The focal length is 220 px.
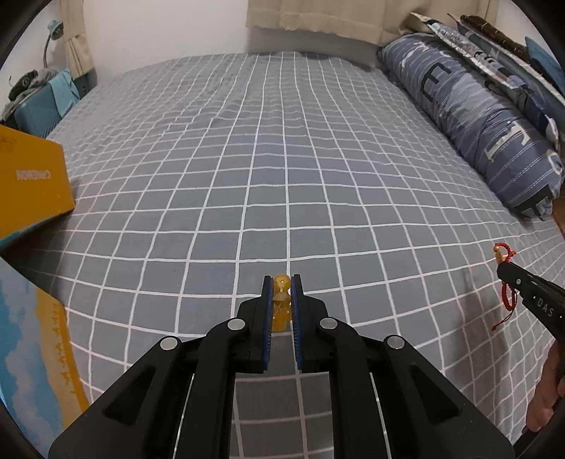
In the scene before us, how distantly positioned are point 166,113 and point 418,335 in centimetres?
64.1

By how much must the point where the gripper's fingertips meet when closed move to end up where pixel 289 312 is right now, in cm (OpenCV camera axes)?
(0.5, 0.8, -2.0)

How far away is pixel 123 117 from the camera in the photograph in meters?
0.439

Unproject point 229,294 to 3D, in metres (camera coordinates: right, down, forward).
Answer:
(-0.045, 0.056, 0.183)

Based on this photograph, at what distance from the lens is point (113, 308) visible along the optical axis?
158 mm

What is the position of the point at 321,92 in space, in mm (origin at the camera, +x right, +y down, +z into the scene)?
(121, -416, 543)

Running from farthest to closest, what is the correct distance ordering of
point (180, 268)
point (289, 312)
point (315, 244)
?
point (315, 244) → point (180, 268) → point (289, 312)

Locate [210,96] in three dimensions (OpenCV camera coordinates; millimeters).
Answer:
(-192, -373, 491)

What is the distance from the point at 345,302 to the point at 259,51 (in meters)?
0.995

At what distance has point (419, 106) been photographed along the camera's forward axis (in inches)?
23.04

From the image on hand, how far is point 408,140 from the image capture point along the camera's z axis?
0.424 meters

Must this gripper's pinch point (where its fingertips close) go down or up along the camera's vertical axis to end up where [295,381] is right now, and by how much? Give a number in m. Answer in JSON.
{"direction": "down", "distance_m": 0.082}

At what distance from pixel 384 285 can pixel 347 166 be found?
0.670 feet

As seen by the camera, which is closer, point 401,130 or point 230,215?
point 230,215

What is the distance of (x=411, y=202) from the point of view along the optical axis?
0.279 meters

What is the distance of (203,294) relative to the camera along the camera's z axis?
181mm

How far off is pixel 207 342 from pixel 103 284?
0.200 metres

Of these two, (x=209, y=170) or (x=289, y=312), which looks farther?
(x=209, y=170)

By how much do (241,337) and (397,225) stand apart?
0.245 metres

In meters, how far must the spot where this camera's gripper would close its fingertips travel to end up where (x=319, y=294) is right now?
0.072

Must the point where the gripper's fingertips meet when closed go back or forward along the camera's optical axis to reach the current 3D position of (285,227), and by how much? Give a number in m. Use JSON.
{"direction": "forward", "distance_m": 0.104}

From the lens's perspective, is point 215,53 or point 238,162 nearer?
point 238,162

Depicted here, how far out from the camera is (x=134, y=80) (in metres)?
0.570

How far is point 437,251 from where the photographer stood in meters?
0.224

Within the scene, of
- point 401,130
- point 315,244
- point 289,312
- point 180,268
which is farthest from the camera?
point 401,130

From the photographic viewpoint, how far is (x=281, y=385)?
0.451 feet

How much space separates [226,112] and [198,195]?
0.276 m
